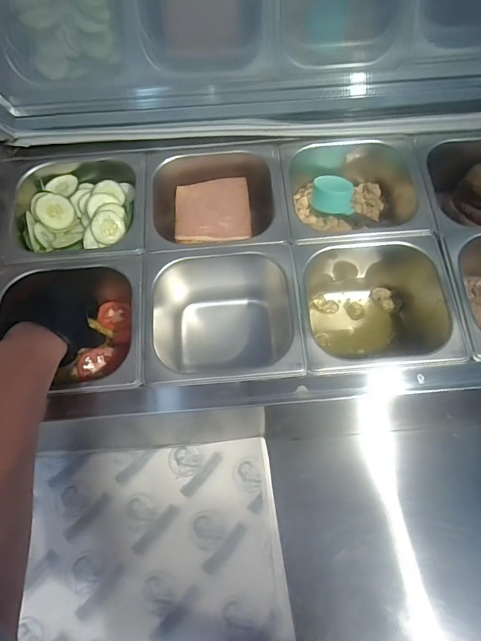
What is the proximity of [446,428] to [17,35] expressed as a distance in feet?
2.499

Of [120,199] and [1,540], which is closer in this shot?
[1,540]

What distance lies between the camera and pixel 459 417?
1.857 ft

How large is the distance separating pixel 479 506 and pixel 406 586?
0.131 meters

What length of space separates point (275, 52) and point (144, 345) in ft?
1.387

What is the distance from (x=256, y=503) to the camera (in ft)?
1.647

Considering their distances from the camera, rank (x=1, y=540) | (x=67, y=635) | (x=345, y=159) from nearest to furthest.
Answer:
(x=1, y=540) → (x=67, y=635) → (x=345, y=159)

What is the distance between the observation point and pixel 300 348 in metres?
0.454

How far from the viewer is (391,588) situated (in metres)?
0.470

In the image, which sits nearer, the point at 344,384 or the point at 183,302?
the point at 344,384

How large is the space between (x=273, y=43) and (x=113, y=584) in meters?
0.689

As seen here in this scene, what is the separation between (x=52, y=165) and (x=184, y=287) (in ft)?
0.852

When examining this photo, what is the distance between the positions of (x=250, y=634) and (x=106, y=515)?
206 mm

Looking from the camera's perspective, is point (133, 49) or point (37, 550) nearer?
point (37, 550)

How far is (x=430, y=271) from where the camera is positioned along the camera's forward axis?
0.493 m

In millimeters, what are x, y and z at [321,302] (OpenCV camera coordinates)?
(111, -25, 579)

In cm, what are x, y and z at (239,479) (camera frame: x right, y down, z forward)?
(-0.1, 19.6, 52.1)

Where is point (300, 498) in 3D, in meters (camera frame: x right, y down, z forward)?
(0.074, 0.221, 0.522)

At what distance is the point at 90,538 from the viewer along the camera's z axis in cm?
49.3

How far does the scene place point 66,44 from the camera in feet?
1.838

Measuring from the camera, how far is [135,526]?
495 millimetres

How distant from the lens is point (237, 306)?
583mm

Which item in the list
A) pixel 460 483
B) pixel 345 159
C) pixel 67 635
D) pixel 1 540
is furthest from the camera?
pixel 345 159
